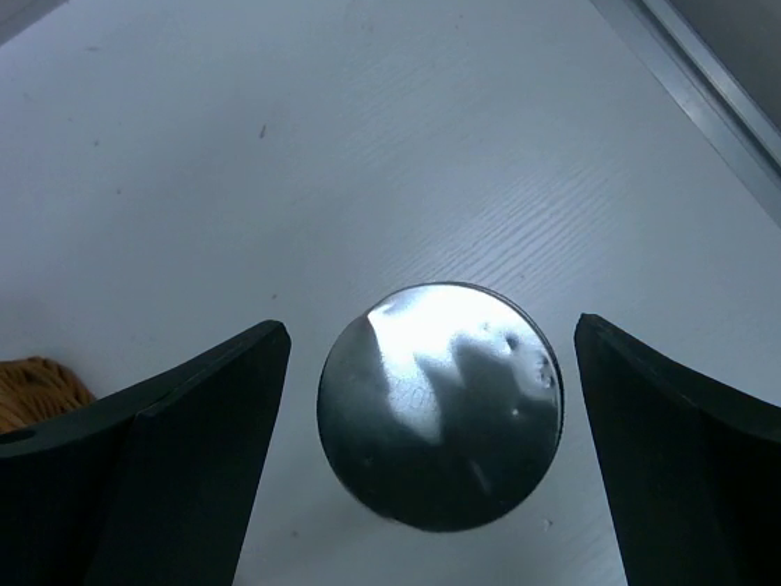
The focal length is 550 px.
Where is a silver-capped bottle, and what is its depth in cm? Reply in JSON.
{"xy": [440, 402], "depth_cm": 12.5}
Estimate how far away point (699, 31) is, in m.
0.319
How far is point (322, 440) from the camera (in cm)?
12.8
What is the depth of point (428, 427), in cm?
12.4
